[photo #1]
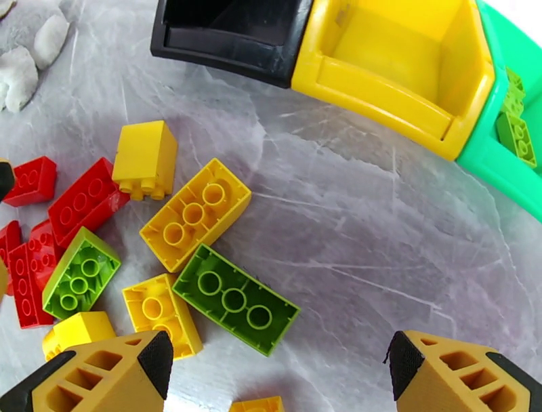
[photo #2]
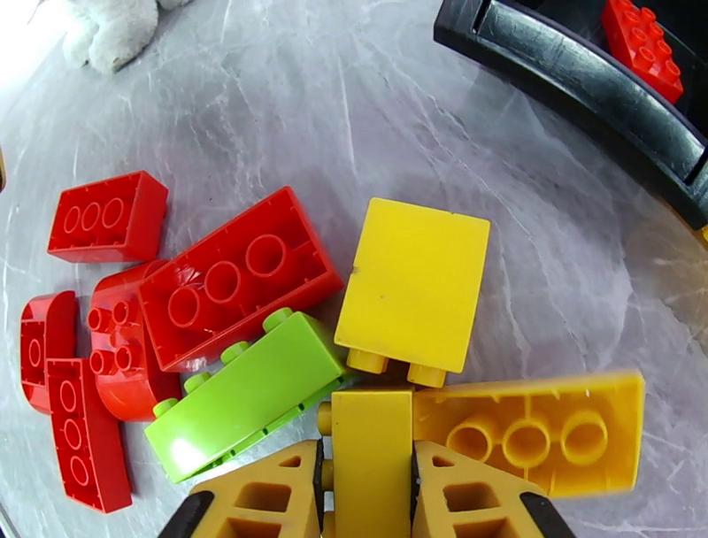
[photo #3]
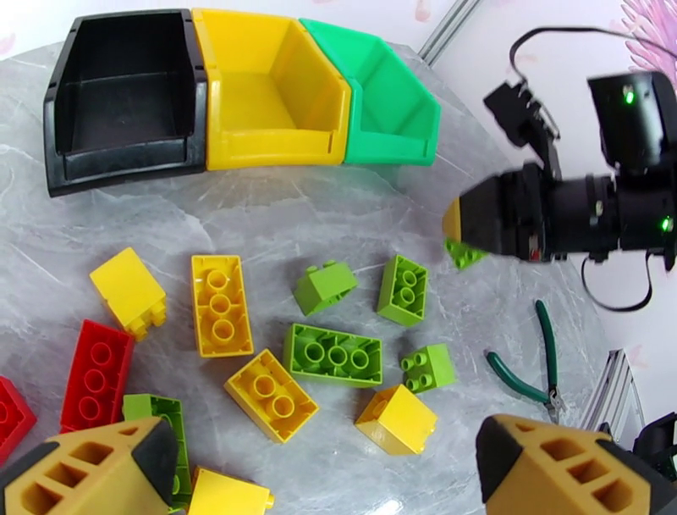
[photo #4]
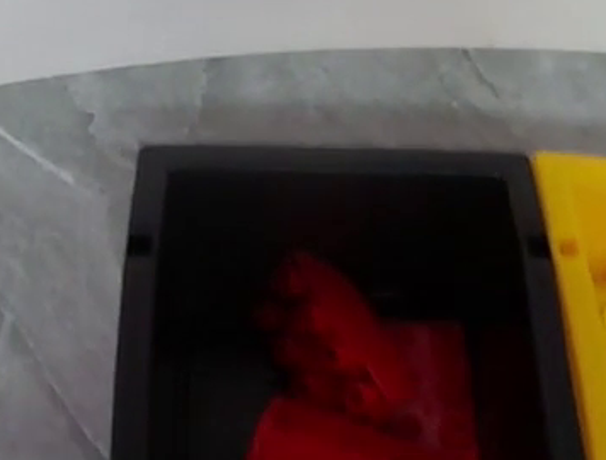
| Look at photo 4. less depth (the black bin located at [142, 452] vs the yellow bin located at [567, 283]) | The black bin. |
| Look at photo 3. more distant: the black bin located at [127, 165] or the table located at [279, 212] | The table. |
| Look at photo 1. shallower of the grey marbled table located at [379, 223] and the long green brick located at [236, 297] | The long green brick. |
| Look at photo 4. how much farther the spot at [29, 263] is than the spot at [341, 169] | 67 millimeters. |
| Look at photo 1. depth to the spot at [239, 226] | 177 millimeters. |
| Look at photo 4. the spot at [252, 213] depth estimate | 222 millimeters. |
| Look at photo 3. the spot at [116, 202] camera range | 224 millimeters. |
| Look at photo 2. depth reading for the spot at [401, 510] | 76 millimeters. |
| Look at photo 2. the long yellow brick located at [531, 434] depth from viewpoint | 84 millimeters. |
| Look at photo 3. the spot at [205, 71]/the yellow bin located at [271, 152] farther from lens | The yellow bin located at [271, 152]. |
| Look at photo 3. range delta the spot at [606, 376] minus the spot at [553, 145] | 180 millimeters. |
